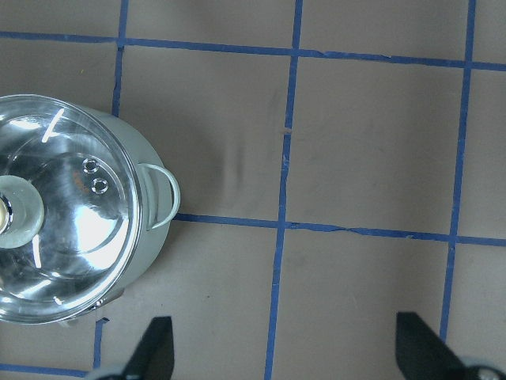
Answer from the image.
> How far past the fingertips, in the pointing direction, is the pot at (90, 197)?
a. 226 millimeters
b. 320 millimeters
b
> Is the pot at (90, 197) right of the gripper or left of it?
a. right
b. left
b
